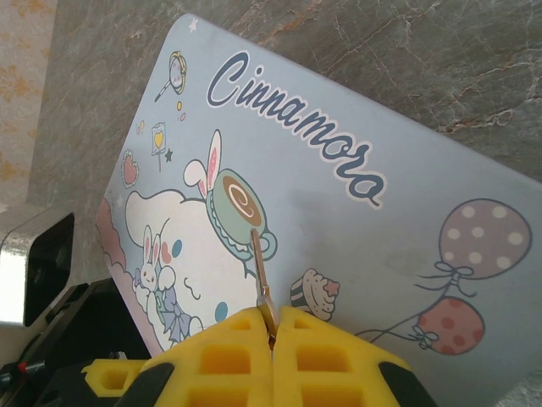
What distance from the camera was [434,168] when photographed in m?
0.075

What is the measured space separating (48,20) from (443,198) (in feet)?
2.379

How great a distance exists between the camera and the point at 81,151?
40.0cm

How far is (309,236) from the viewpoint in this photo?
9.3cm

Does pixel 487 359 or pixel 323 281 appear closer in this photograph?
pixel 487 359

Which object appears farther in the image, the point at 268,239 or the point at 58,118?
the point at 58,118

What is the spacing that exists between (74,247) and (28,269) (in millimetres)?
286

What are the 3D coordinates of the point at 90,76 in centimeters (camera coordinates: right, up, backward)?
(-22.9, 15.4, -40.8)

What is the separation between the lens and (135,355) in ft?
0.653

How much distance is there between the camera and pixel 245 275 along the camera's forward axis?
107mm

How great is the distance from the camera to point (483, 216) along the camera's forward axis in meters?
0.069

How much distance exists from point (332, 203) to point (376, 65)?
0.364ft

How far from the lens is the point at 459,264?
0.231 ft

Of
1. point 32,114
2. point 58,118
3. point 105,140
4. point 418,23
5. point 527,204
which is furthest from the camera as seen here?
point 32,114

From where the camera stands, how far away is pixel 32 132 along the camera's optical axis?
1.870ft

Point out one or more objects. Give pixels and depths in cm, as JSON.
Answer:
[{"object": "key", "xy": [261, 270], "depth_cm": 9.2}]

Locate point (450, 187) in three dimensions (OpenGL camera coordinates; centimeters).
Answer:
(3.9, 0.3, -7.3)

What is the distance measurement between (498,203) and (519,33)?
0.105 m
